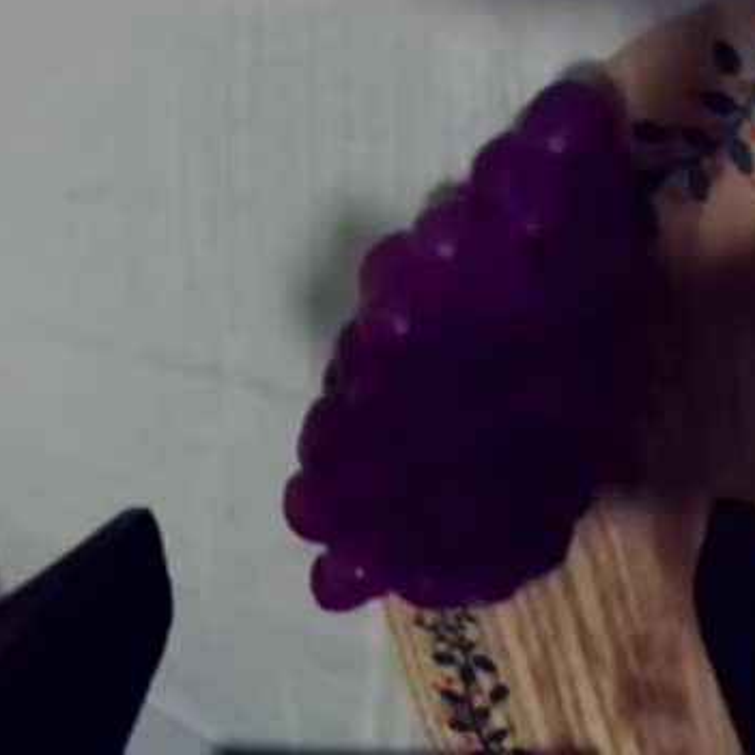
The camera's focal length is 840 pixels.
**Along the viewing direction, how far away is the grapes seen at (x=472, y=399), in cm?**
15.2 centimeters

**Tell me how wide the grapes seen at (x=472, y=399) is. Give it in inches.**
2.4 inches

